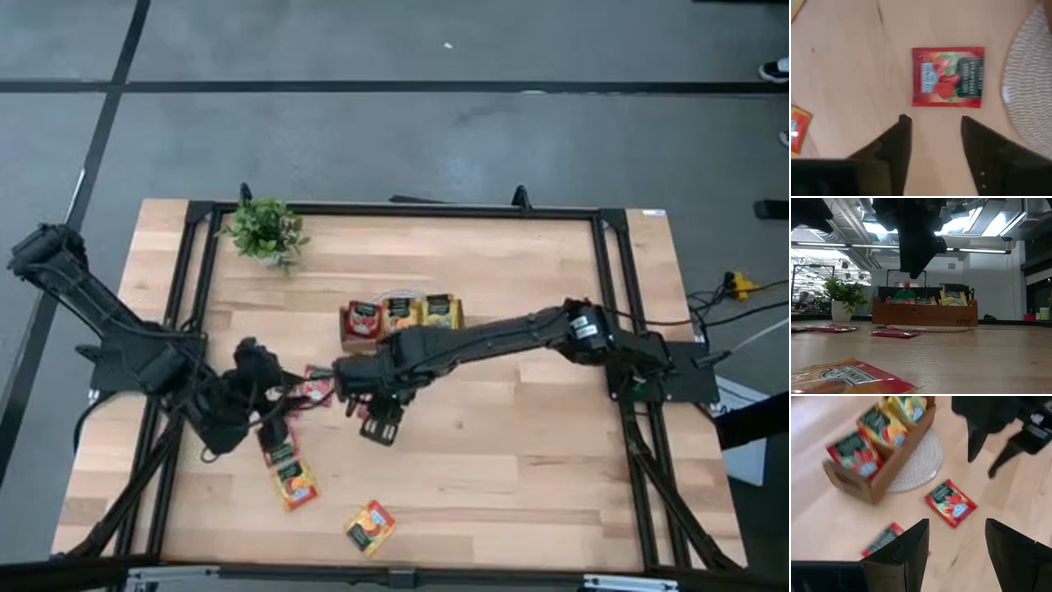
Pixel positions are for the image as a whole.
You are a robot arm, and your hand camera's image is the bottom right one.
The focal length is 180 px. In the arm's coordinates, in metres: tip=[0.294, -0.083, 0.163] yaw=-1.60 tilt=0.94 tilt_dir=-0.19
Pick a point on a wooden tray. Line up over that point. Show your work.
Wooden tray: at (878, 478)
Going straight down, the gripper lands at: (918, 573)
Offset right in the image ≈ -0.071 m
Offset up in the image ≈ 0.118 m
Image right, in the arm's axes = (cos(yaw), sin(yaw)) = (cos(-1.60), sin(-1.60)) = (-0.029, -1.000)
Image up, in the arm's axes = (-sin(yaw), cos(yaw)) = (1.000, -0.029)
Move = offset right × image right + offset up × image up = -0.071 × (-0.029, -1.000) + 0.118 × (1.000, -0.029) = (0.120, 0.068) m
New position = tip + move = (0.294, -0.083) + (0.120, 0.068) = (0.414, -0.015) m
Distance to move = √(0.120² + 0.068²) = 0.138 m
Already lined up (within 0.02 m)? 0.138 ≥ 0.02, so no
